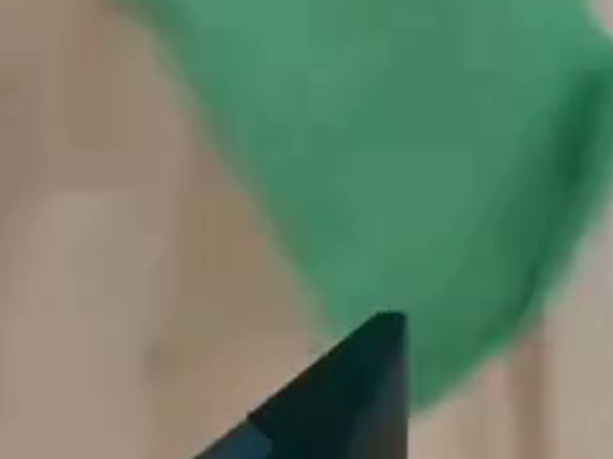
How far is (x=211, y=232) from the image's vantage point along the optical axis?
22.4cm

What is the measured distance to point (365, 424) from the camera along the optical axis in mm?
77

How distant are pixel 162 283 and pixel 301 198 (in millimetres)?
42

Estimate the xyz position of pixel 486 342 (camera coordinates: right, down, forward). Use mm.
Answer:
(41, 26, 185)

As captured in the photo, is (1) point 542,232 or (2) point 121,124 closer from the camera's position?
(1) point 542,232

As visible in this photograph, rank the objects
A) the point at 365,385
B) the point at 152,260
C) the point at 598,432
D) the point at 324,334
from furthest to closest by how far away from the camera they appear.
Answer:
the point at 152,260
the point at 324,334
the point at 598,432
the point at 365,385

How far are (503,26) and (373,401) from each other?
0.153 meters

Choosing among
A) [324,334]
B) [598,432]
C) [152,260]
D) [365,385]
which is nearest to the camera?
[365,385]

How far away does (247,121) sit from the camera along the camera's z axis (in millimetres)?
231

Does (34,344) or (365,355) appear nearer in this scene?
(365,355)

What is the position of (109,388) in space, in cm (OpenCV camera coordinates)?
(-4.8, 4.0, 22.0)

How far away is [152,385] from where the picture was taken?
0.708ft

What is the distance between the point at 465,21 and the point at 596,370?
0.097 m

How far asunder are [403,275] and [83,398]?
8.8 centimetres

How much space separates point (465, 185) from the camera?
19.9 centimetres

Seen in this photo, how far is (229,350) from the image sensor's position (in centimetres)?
21.0

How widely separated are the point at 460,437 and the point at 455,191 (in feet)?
0.192

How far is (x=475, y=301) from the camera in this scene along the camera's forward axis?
189 mm

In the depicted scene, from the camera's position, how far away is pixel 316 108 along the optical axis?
22.4 cm

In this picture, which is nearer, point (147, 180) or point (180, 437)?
point (180, 437)

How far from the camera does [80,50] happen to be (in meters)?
0.266

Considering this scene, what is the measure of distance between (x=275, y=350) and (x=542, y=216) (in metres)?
0.072

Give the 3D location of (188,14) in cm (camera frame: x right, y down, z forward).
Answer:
(-3.4, -6.3, 25.1)
